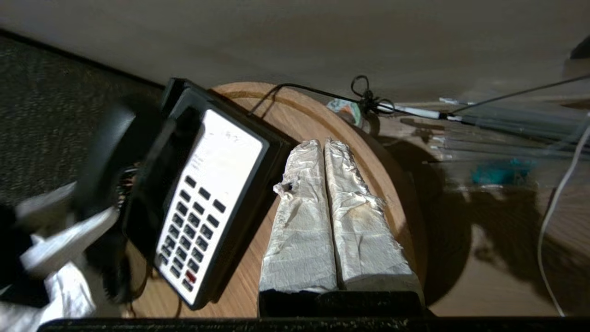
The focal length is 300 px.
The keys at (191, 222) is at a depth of 12.0 inches.
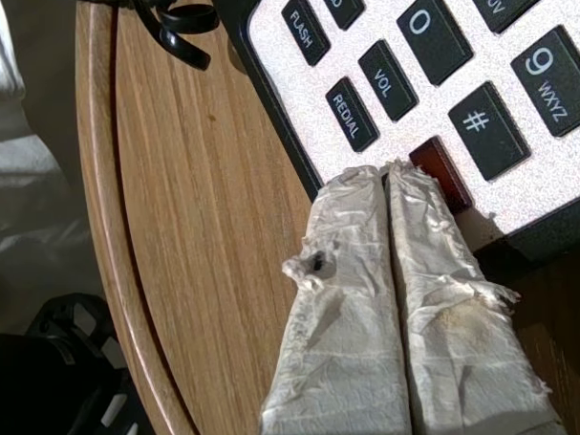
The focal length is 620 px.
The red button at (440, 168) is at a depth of 4.5 inches.
